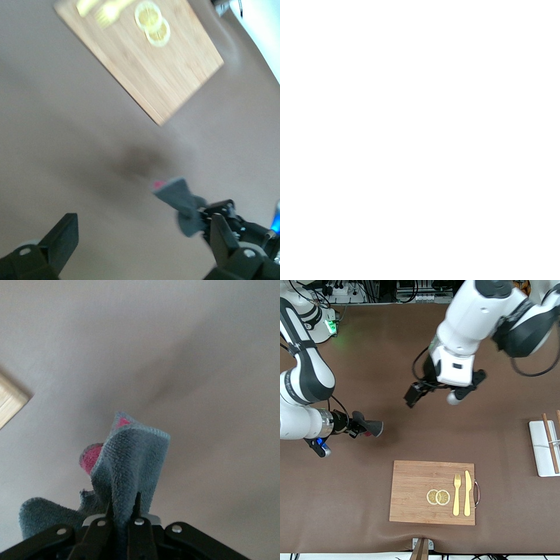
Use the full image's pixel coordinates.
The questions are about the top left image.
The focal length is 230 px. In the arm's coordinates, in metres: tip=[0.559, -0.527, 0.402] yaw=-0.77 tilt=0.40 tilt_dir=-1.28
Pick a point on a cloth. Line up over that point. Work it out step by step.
Cloth: at (177, 198)
Where the gripper would land: (95, 125)
Offset right in the image ≈ 0.110 m
Offset up in the image ≈ -0.094 m
Image right, in the arm's axes = (cos(yaw), sin(yaw)) = (cos(-0.77), sin(-0.77)) = (0.718, -0.696)
Image up, in the arm's axes = (-sin(yaw), cos(yaw)) = (0.696, 0.718)
Move = offset right × image right + offset up × image up = 0.110 × (0.718, -0.696) + (-0.094) × (0.696, 0.718) = (0.014, -0.144) m
New position = tip + move = (0.559, -0.527) + (0.014, -0.144) = (0.573, -0.671) m
Distance to move = √(0.014² + (-0.144)²) = 0.145 m
Lined up already (within 0.02 m)? 0.145 ≥ 0.02, so no
